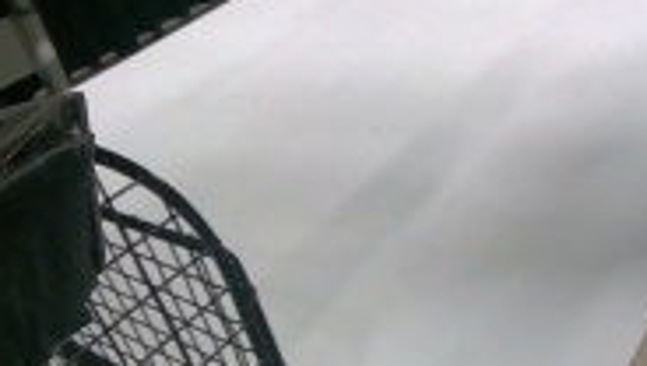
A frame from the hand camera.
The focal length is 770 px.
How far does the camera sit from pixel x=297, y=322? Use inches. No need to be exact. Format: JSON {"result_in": 13}
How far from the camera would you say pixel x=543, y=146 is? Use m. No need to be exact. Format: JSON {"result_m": 0.39}
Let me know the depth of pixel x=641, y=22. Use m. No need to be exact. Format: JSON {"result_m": 0.48}
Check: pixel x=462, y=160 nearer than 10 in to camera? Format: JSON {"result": false}
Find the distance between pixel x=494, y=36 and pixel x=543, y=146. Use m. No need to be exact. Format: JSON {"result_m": 0.16}
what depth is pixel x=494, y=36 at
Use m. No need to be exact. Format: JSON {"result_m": 0.52}
